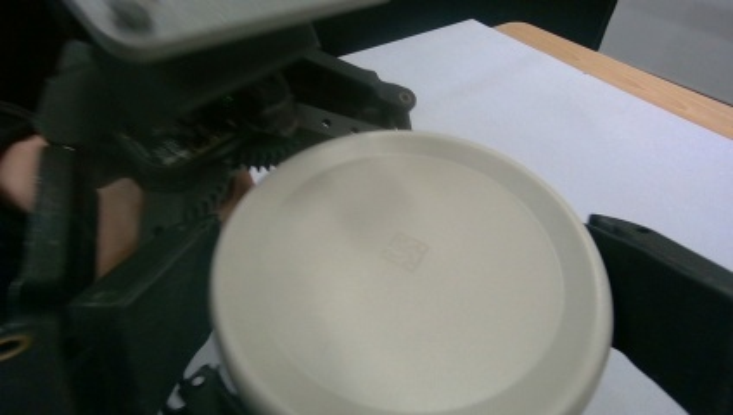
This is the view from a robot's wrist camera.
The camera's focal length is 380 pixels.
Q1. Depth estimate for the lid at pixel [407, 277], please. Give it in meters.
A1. 0.075 meters

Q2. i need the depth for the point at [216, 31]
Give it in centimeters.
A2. 6.6 centimeters

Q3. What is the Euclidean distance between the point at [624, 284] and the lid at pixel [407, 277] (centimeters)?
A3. 4.4 centimeters

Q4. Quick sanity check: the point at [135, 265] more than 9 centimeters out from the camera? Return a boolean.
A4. false

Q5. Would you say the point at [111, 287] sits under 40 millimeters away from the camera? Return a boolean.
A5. false

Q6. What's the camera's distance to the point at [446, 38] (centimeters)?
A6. 50.3 centimeters

